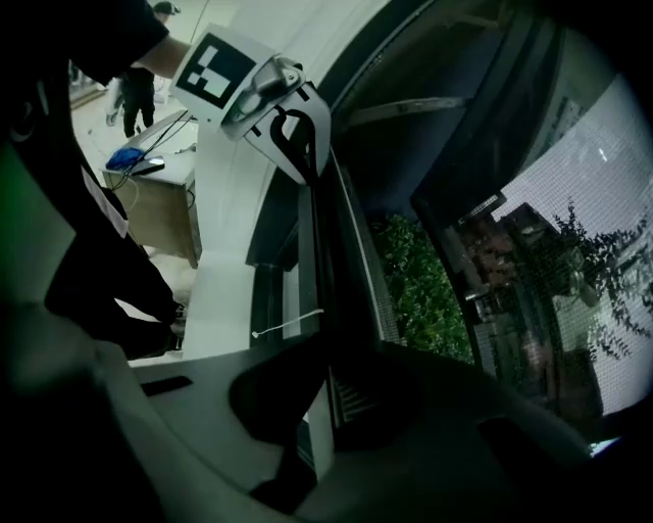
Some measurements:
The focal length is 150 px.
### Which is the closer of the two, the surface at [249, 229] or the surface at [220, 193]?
the surface at [220, 193]

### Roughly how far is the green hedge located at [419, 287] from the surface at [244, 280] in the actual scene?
825 mm

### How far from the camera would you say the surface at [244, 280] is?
773 mm

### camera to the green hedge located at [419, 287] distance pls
489 mm

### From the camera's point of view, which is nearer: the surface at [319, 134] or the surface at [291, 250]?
the surface at [319, 134]

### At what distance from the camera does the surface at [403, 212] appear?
579 mm

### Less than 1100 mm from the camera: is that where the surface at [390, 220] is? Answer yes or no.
yes

